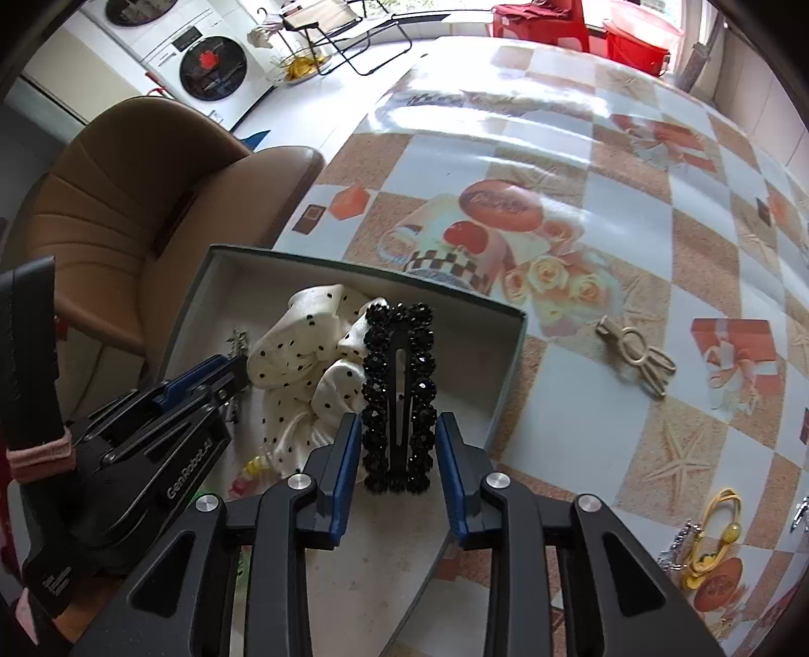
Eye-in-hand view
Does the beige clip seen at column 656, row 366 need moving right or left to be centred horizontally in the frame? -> left
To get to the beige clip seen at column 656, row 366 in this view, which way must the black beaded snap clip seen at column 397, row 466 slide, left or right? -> right
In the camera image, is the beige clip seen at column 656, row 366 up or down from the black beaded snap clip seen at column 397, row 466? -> up
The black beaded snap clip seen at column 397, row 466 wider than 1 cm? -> yep
